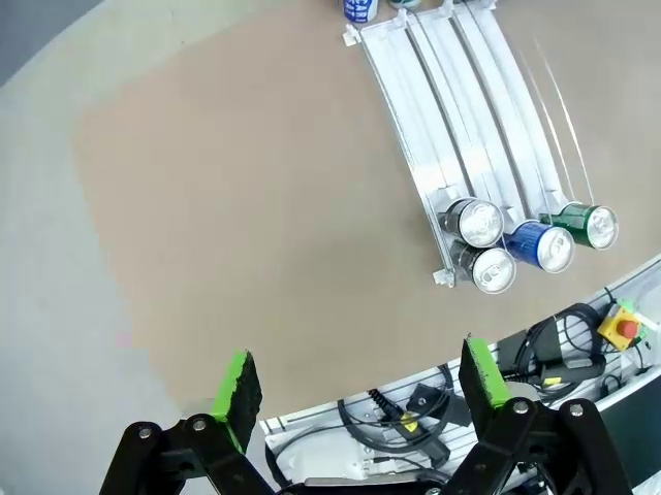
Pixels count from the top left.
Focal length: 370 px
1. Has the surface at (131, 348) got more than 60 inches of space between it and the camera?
no
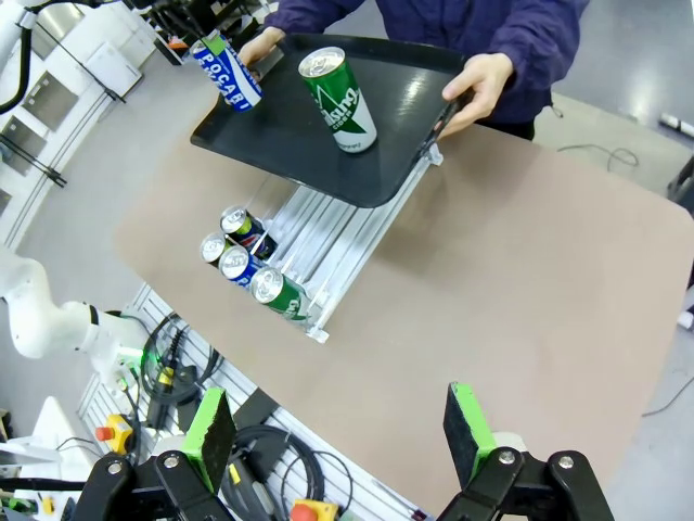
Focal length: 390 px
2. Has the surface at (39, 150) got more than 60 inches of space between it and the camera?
yes
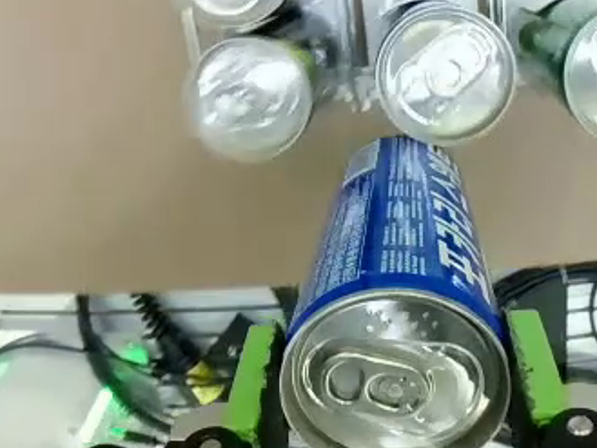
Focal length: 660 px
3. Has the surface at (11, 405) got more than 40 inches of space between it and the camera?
no
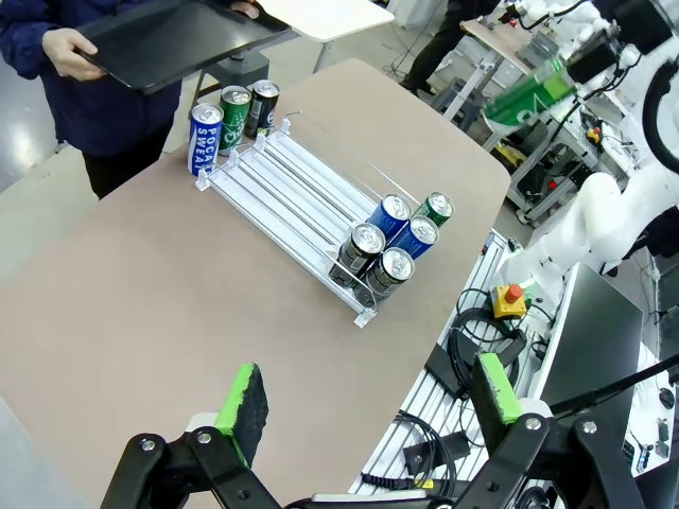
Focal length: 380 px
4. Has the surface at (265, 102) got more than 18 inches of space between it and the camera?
yes
